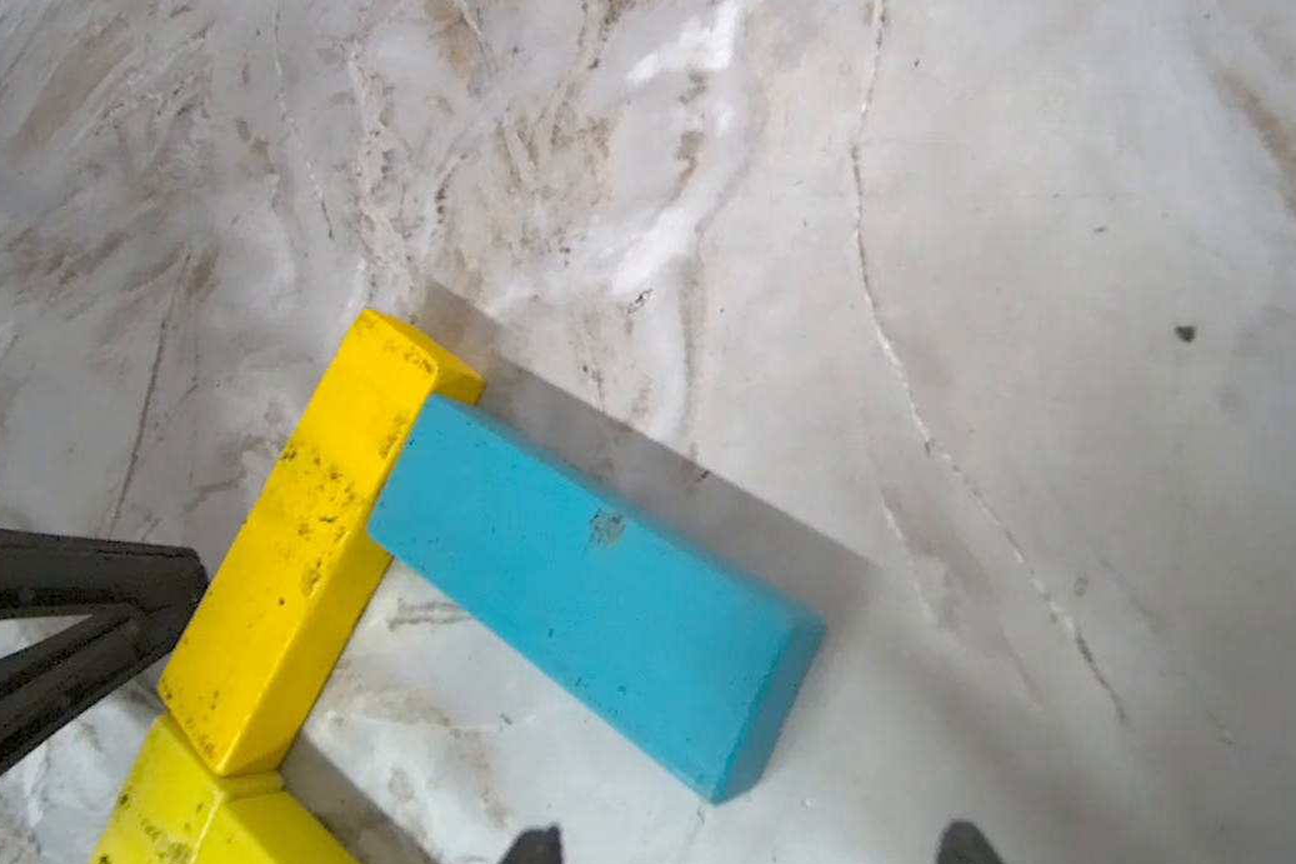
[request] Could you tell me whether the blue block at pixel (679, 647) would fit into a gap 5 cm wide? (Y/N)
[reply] Y
